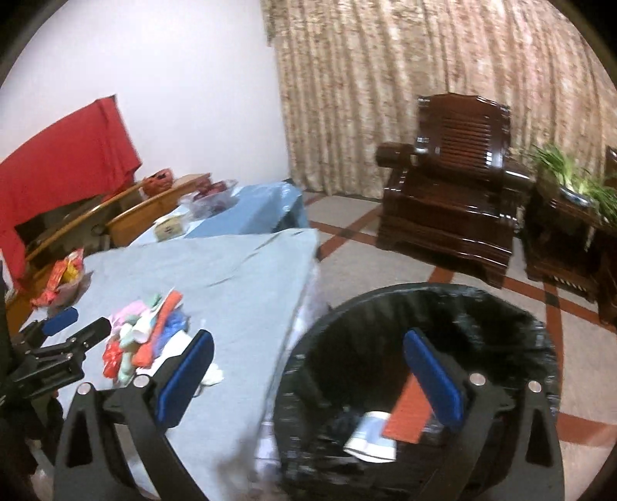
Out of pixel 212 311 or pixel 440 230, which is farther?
pixel 440 230

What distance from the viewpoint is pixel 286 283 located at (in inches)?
16.46

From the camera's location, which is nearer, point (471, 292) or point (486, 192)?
point (471, 292)

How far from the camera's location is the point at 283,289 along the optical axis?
15.79 inches

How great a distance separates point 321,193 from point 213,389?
2.423m

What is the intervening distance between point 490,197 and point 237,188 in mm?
1471

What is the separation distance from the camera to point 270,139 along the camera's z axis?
228.6 centimetres

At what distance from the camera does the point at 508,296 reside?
872 millimetres

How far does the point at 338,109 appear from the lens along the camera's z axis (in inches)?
74.45

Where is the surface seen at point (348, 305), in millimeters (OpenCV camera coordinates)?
(56, 60, 330)

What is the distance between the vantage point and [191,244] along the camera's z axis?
0.650 metres

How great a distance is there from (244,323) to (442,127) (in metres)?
1.725

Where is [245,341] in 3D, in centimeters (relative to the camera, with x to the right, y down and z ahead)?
(-9.2, 11.4, 32.3)

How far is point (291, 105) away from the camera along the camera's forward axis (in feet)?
7.098

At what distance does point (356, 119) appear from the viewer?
72.76 inches

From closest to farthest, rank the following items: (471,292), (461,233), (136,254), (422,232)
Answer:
1. (471,292)
2. (136,254)
3. (461,233)
4. (422,232)

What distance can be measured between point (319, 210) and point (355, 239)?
622 mm
